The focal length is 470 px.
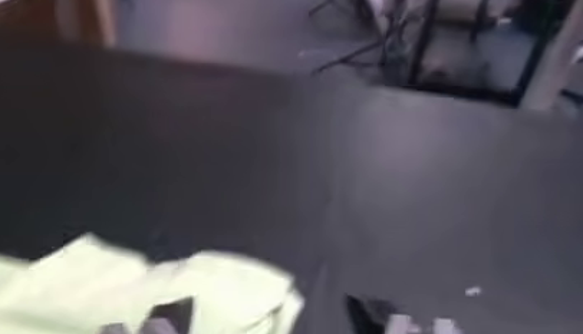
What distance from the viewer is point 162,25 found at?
3.00m

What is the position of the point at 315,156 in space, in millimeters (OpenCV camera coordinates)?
(22, -9, 474)

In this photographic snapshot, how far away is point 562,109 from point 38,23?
233.2 cm

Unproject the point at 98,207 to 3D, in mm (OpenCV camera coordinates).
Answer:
(-163, 34, 385)

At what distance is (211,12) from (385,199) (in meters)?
3.11

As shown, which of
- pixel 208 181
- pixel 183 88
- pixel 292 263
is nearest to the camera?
pixel 292 263

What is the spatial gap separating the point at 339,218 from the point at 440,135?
19.1 centimetres

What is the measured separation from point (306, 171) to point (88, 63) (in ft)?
1.13

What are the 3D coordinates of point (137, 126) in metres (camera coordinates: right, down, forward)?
(-0.163, -0.042, 0.490)

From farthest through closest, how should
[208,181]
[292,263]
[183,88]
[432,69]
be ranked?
[432,69] → [183,88] → [208,181] → [292,263]

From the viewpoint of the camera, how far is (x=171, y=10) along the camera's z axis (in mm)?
3233

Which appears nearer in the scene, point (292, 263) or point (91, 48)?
point (292, 263)

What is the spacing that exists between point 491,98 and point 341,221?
2308mm

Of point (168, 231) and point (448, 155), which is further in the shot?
point (448, 155)

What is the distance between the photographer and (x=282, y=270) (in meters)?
0.35

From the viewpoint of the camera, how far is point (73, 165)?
427mm

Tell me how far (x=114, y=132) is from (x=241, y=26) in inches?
108.05

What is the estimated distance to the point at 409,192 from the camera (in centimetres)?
44.3

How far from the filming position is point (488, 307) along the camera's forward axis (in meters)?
0.34

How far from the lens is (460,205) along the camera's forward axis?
17.09 inches

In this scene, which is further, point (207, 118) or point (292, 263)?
point (207, 118)

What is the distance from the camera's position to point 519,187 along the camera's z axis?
0.47 metres

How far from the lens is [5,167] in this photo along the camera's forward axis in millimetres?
416
